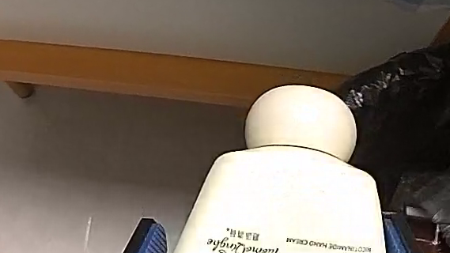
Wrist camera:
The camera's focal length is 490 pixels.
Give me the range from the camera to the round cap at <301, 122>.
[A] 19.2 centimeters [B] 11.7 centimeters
B
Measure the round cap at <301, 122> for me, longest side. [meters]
0.027 meters
